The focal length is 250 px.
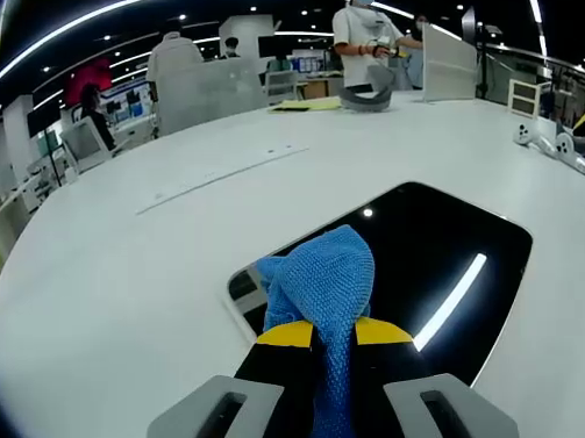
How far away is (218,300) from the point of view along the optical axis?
164 millimetres

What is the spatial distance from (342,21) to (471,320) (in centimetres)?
169.8

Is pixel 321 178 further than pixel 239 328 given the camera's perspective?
Yes

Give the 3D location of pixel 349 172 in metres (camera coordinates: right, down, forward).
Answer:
(0.073, -0.060, 0.308)

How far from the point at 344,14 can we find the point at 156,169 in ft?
4.962

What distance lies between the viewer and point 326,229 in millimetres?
204

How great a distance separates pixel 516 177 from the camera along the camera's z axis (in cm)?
24.6

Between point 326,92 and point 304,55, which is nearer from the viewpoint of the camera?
point 326,92

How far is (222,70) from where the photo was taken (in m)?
0.867

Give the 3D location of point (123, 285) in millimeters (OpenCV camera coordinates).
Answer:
(-158, 61, 184)

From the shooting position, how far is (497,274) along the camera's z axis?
12.9 cm

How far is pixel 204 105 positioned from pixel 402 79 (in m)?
1.329

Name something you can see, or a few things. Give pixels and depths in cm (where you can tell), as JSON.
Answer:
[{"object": "cleaning cloth", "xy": [325, 287], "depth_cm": 11.4}, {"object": "mirror", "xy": [429, 263]}, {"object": "white table", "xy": [150, 275], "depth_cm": 19.1}]

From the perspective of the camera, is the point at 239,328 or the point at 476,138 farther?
the point at 476,138

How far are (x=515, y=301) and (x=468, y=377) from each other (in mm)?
74

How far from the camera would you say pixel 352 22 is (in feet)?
3.811

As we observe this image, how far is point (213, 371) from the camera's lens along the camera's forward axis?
118mm

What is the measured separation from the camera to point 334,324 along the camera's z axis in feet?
0.318
